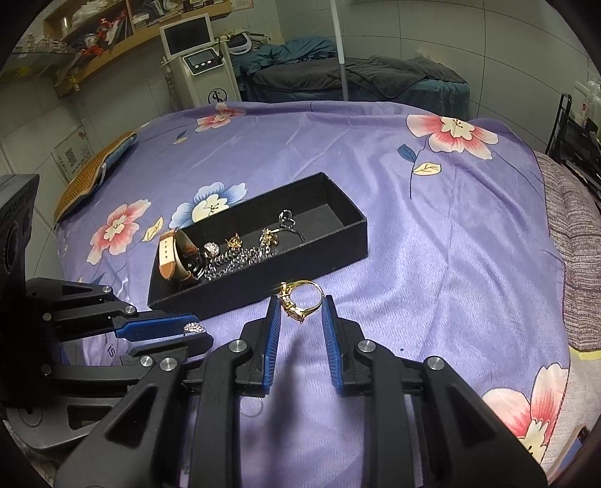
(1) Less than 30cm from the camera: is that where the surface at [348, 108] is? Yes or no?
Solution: No
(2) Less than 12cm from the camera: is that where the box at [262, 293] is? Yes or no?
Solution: No
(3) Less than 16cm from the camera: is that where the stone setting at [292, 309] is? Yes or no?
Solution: Yes
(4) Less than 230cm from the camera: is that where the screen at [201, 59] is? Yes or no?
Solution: Yes
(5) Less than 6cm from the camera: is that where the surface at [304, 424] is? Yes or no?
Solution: No
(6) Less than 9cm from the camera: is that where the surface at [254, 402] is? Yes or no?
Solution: No
